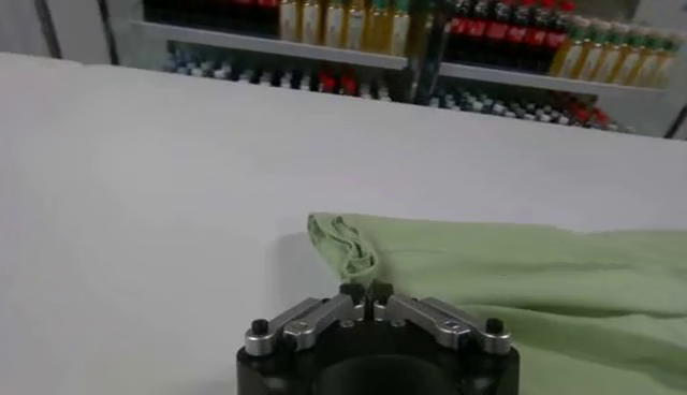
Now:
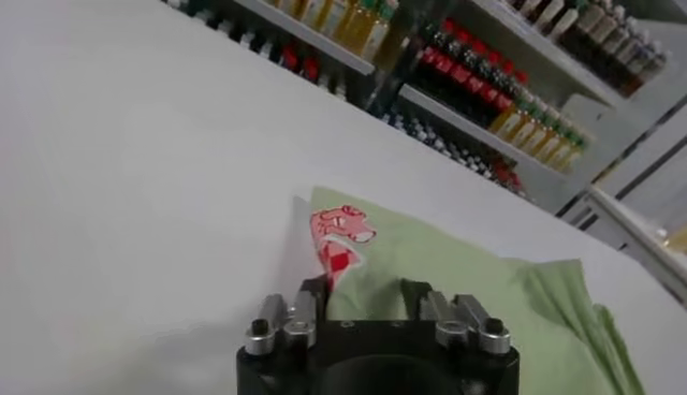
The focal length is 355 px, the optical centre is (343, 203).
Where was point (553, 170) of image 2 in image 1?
[643, 88]
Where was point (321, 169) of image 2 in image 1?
[368, 168]
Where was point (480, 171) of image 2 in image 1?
[553, 120]
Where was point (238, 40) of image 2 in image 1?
[278, 84]
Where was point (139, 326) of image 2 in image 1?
[248, 322]
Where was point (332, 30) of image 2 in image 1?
[357, 42]
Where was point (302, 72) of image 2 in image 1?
[341, 90]
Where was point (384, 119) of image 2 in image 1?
[432, 104]
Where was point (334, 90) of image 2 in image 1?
[377, 95]
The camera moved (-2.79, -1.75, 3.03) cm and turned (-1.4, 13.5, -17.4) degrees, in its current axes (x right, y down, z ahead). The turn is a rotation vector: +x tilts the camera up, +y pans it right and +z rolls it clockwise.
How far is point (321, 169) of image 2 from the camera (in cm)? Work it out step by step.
In image 1: (368, 168)
Lens distortion: small
Corrected for the turn = (368, 168) rotated by (1.4, -13.5, 17.4) degrees = (296, 155)
Disparity in x = 296 − 321 = -25 px
Pixels from centre = 296 − 343 = -47 px
Depth = (focal length × move right − pixels from centre × move ahead) / disparity = (355 × (-2.79) − (-47) × 3.03) / (-25) = (-990.45 − (-142.41)) / (-25) = -848.04 / (-25) = 33.9 cm
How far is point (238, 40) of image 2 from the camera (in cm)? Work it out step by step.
In image 1: (278, 84)
Lens distortion: small
Corrected for the turn = (278, 84) rotated by (1.4, -13.5, 17.4) degrees = (231, 38)
Disparity in x = 231 − 238 = -7 px, too small to triangulate
Depth ≈ 117.6 cm
